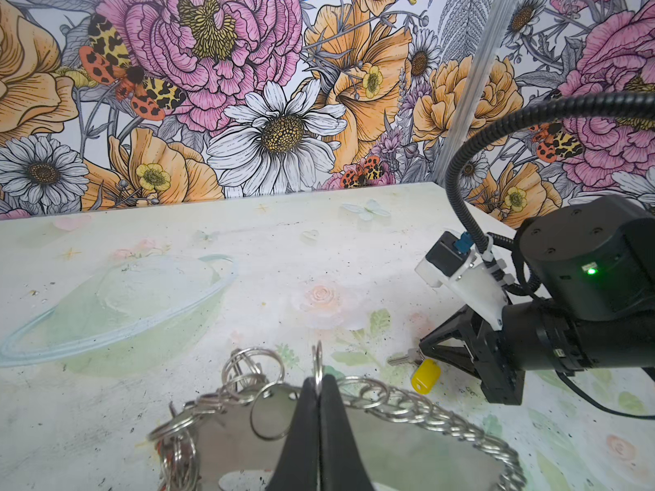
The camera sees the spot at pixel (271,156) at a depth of 25.7 in.
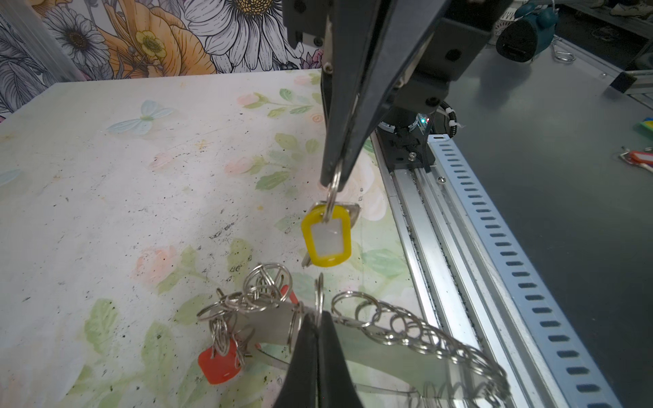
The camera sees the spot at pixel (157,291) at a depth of 9.5 in.
